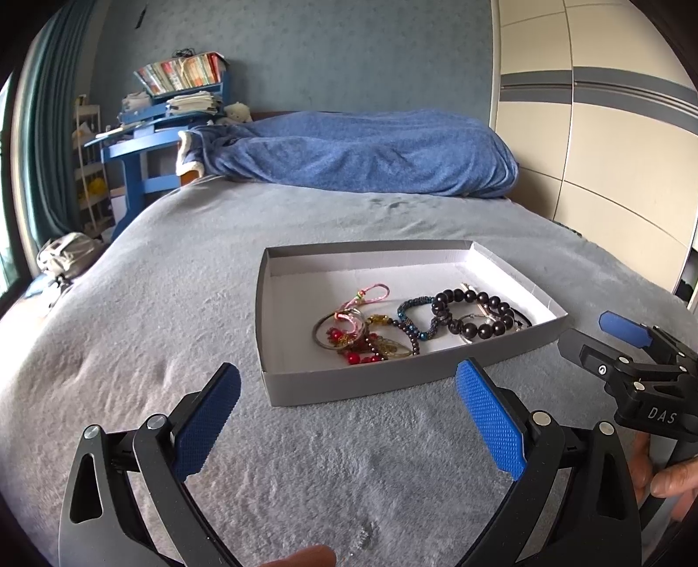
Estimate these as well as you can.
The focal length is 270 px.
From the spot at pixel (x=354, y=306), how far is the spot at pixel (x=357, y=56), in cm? 183.0 cm
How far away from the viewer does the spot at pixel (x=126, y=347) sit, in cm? 18.2 cm
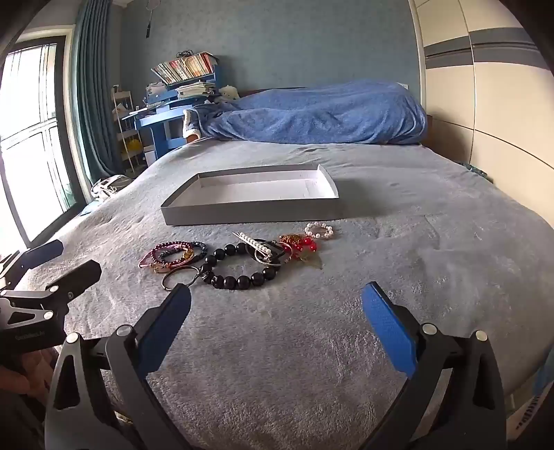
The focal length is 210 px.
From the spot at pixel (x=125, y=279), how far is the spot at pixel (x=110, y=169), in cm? 208.2 cm
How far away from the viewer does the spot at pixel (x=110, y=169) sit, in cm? 160.1 cm
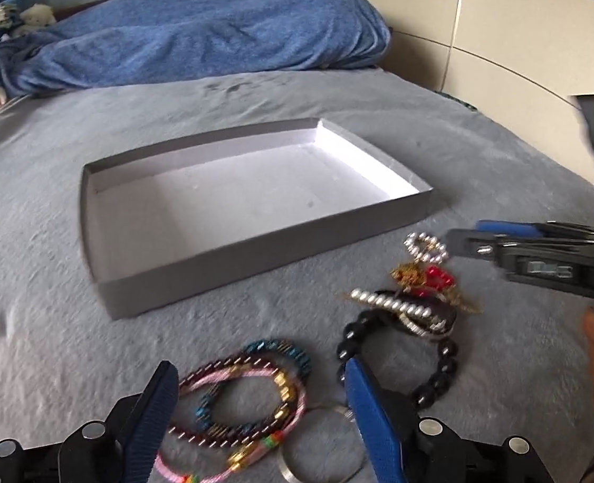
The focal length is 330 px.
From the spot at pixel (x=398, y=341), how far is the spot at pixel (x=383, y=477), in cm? 13.9 cm
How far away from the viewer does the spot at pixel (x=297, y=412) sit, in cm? 14.7 cm
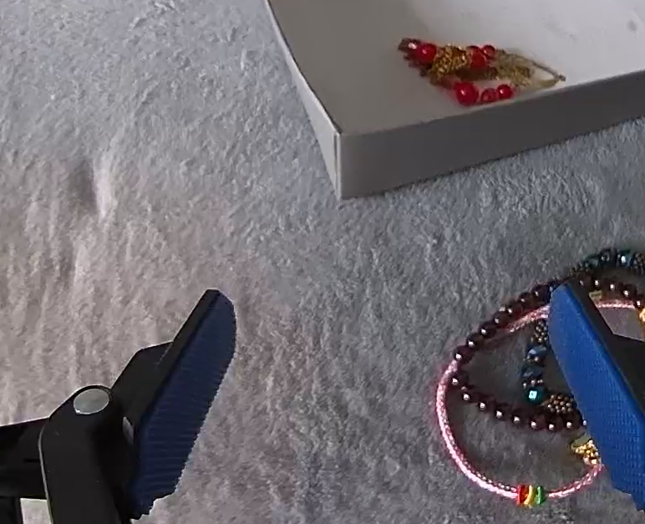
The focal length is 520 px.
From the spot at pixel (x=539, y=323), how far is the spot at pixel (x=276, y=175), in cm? 10.7 cm
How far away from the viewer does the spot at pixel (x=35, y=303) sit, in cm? 16.7 cm
